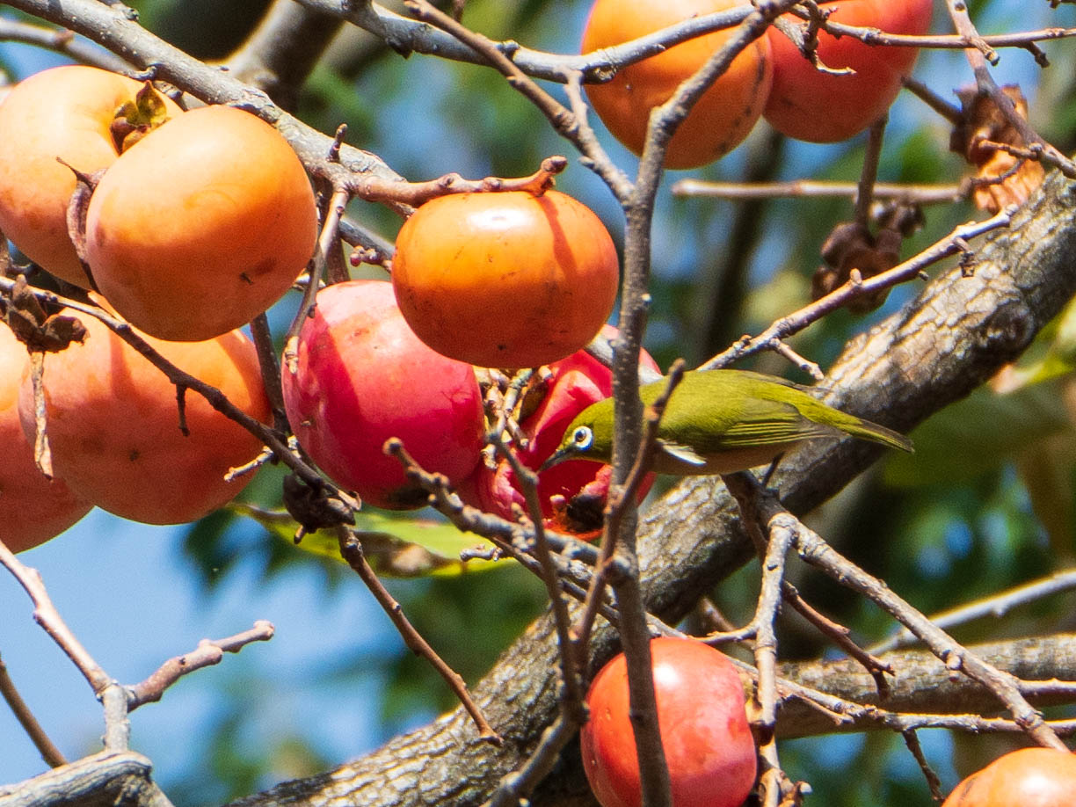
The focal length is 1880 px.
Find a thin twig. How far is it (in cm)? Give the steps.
Pixel: (856, 289)
Opposite edges: (701, 369), (1012, 212)
Size in the image = √((1012 − 701)² + (369 − 212)²) = 348 px
Actual size ≈ 9.5 cm
Depth = focal length × actual size / size in the image = 1880 × 9.5 / 348 = 51.3 cm
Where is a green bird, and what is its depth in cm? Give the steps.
Pixel: (722, 425)
Opposite edges: (563, 435), (903, 435)
Size in the image = 903 − 563 = 340 px
Actual size ≈ 11.0 cm
Depth = focal length × actual size / size in the image = 1880 × 11.0 / 340 = 60.8 cm
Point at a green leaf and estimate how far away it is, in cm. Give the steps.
Pixel: (383, 542)
Opposite edges: (229, 508), (505, 563)
Size in the image = √((505 − 229)² + (563 − 508)²) = 281 px
Actual size ≈ 10.0 cm
Depth = focal length × actual size / size in the image = 1880 × 10.0 / 281 = 66.9 cm
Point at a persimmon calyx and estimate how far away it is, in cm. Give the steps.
Pixel: (138, 118)
Opposite edges: (115, 145), (159, 92)
Size in the image = √((159 − 115)² + (145 − 92)²) = 69 px
Actual size ≈ 1.8 cm
Depth = focal length × actual size / size in the image = 1880 × 1.8 / 69 = 49.0 cm
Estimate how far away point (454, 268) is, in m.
0.445
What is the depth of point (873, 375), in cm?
64.2
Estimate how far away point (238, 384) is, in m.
0.509
